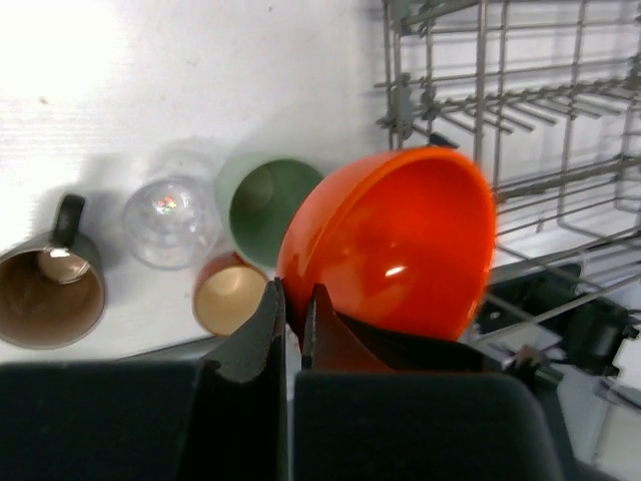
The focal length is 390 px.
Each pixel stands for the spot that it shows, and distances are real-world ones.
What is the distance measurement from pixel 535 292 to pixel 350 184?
508 millimetres

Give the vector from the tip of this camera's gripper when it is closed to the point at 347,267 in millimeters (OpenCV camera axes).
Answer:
(19, -6, 36)

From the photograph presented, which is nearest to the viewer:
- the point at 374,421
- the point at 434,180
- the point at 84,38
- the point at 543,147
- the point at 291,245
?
the point at 374,421

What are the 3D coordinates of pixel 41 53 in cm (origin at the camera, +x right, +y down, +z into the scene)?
(-18.8, -12.8, 26.2)

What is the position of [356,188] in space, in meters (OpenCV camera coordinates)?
(0.012, -0.017, 0.123)

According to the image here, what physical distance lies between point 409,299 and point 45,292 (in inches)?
10.35

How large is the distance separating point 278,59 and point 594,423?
899 mm

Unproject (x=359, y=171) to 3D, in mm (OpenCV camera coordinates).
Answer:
(14, -24, 133)

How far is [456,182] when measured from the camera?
0.525ft

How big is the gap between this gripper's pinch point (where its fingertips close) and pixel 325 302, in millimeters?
31

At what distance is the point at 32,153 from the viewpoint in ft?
0.909

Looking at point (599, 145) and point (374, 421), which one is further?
point (599, 145)

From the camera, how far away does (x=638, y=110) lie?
0.508 metres

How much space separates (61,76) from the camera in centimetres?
27.0

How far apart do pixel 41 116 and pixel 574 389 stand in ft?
2.815

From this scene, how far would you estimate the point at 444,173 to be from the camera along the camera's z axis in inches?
6.22

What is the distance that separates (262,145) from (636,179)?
567mm

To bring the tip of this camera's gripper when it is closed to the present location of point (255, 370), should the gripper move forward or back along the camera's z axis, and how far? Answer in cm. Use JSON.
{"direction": "back", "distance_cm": 7.9}

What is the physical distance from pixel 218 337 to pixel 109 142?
0.201 m

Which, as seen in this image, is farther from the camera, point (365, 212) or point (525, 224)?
point (525, 224)

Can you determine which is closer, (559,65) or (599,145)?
(559,65)

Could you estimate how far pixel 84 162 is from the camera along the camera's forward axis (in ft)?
0.957

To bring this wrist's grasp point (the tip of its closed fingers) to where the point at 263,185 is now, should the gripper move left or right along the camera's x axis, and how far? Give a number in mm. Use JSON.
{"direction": "left", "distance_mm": 43}

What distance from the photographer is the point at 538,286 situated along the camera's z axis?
538 mm

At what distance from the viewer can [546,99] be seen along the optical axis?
17.66 inches

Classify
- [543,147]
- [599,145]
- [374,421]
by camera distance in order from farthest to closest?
[599,145] > [543,147] > [374,421]

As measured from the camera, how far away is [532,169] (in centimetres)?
48.1
